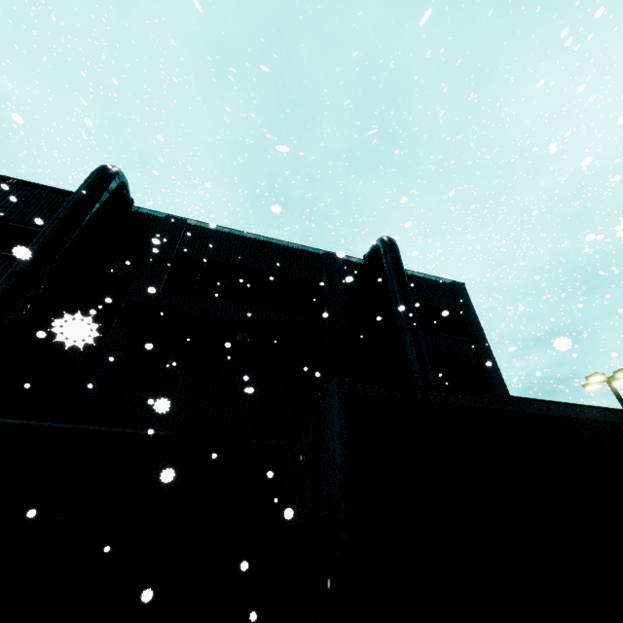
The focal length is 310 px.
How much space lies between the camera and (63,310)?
11.0 m

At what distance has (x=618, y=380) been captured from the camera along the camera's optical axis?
17.5 meters

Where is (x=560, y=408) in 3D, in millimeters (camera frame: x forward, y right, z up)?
(4500, 3593, -1399)

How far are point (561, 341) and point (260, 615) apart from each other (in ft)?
31.5

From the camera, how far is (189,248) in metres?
14.4

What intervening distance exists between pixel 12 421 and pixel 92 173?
970cm

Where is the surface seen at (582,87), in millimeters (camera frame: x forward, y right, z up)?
(7512, 6538, 5411)

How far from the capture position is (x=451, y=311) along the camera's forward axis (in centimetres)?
1725

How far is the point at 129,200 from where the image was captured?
15227mm

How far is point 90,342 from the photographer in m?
1.29

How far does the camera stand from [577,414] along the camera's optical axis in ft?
14.8

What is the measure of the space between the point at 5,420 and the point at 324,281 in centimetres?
1219

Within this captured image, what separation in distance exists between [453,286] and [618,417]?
1450 centimetres

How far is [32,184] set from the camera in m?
13.7

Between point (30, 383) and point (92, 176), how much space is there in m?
8.30

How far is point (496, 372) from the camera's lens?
15.1 metres

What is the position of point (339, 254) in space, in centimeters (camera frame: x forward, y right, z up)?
(434, 39, 79)
